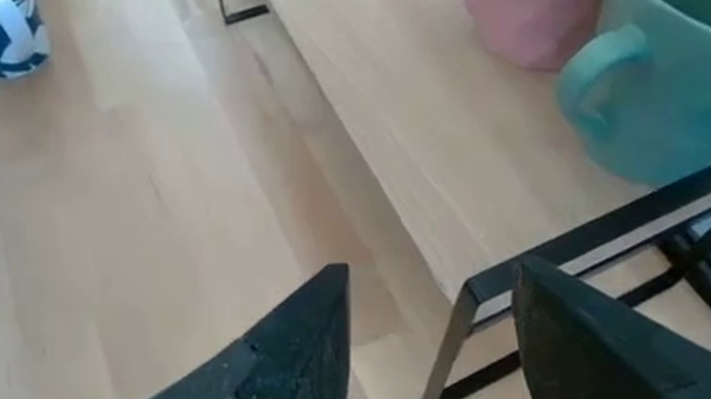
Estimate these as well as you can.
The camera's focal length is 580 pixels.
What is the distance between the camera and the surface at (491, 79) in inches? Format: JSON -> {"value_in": 12.4}
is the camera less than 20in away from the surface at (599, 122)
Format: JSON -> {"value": true}
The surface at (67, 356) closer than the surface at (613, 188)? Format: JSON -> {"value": false}
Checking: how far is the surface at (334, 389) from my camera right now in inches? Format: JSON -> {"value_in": 3.4}
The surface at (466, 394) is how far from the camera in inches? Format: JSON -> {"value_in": 14.4}
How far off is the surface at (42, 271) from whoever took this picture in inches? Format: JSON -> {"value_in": 16.5}
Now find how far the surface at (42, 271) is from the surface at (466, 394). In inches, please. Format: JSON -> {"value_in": 12.0}
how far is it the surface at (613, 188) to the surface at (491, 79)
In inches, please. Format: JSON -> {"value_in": 3.4}
